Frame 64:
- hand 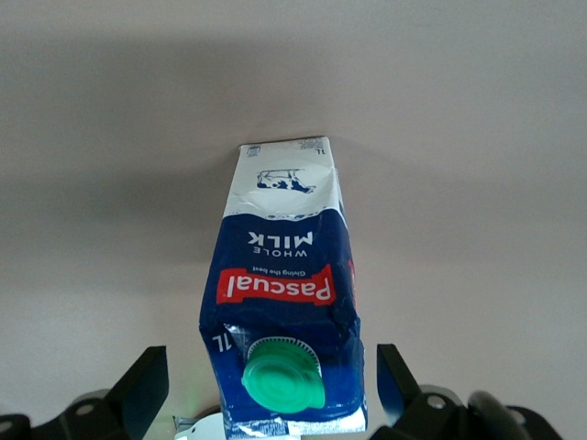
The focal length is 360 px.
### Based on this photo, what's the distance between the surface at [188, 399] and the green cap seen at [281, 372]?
about 42.0 cm

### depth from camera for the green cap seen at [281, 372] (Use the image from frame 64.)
about 14.1 cm

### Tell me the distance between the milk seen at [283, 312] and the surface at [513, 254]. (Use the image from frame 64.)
about 31.8 cm

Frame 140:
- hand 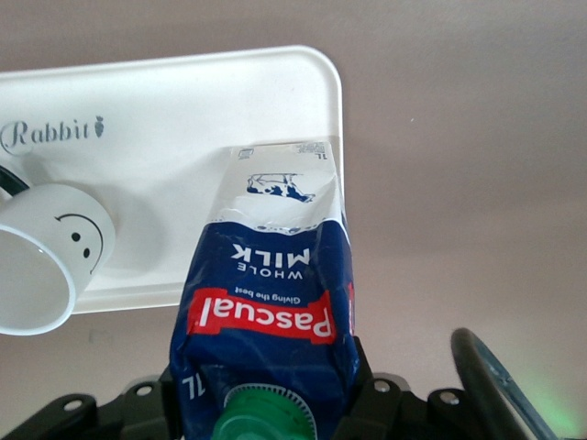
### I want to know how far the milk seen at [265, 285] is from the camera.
about 14.0 cm

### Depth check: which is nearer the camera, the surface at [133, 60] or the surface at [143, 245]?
the surface at [133, 60]

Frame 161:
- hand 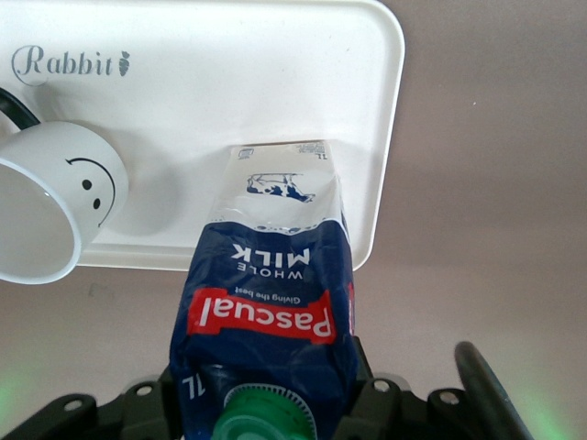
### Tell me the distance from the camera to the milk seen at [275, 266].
about 15.1 cm

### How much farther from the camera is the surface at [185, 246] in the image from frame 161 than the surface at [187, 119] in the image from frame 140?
4.5 cm

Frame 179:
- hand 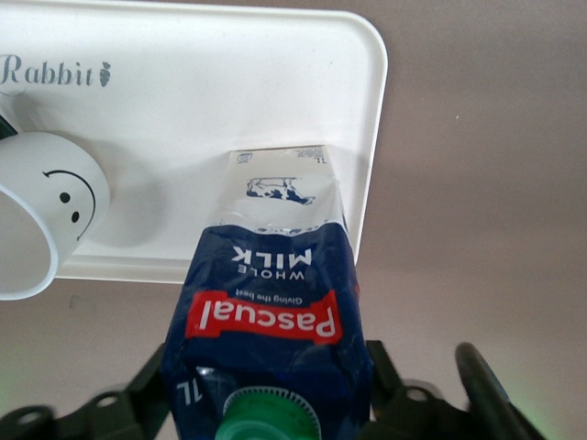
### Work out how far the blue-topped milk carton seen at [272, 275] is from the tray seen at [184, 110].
about 17.5 cm

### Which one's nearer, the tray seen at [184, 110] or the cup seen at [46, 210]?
the cup

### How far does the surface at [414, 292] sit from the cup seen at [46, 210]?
about 30.4 cm

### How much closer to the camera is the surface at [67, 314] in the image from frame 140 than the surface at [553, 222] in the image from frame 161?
5.1 cm

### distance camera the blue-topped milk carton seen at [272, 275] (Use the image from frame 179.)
about 13.0 cm

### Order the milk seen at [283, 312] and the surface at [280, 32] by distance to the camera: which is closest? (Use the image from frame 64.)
the milk seen at [283, 312]

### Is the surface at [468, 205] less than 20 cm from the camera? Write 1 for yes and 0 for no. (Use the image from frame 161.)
0

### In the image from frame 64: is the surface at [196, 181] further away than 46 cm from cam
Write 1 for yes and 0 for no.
0

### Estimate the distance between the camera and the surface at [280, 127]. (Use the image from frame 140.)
about 28.5 cm

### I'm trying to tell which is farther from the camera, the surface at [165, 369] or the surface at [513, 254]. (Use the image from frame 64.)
the surface at [513, 254]

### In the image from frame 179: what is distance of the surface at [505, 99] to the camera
about 25.3 cm

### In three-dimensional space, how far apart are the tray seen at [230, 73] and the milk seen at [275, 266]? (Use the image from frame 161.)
about 16.1 cm

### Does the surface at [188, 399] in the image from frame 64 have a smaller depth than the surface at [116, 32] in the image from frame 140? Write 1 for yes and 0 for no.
0

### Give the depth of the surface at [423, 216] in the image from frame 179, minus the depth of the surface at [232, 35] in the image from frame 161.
6.4 cm

